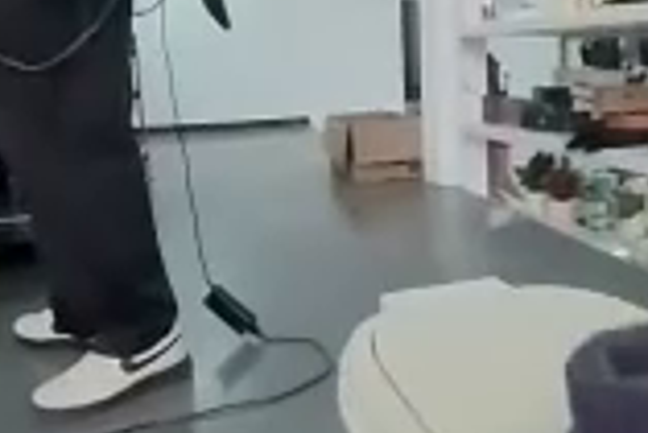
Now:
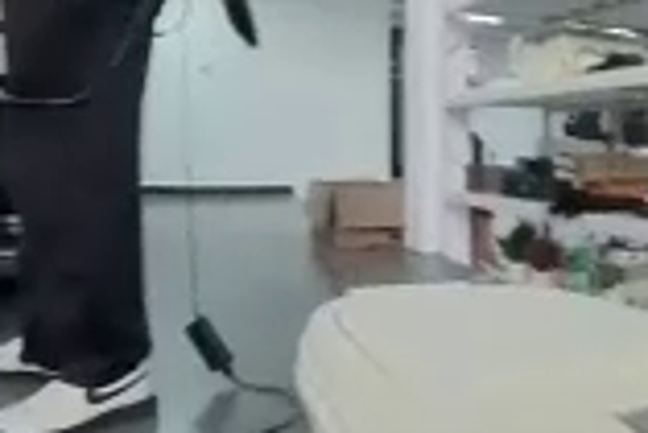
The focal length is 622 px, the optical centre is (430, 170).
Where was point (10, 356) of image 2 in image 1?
[43, 326]
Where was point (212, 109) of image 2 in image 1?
[225, 44]
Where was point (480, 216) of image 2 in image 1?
[498, 147]
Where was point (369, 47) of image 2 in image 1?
out of view
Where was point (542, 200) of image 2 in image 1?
[560, 132]
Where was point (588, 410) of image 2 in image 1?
out of view
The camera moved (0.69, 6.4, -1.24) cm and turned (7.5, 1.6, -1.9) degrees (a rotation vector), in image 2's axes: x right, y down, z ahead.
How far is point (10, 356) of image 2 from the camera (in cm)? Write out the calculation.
Same point in image 1: (43, 326)
Lens distortion: too large to triangulate
Depth ≈ 118.0 cm
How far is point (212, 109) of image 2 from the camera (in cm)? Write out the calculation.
Same point in image 1: (225, 44)
Lens distortion: too large to triangulate
Depth ≈ 572.0 cm
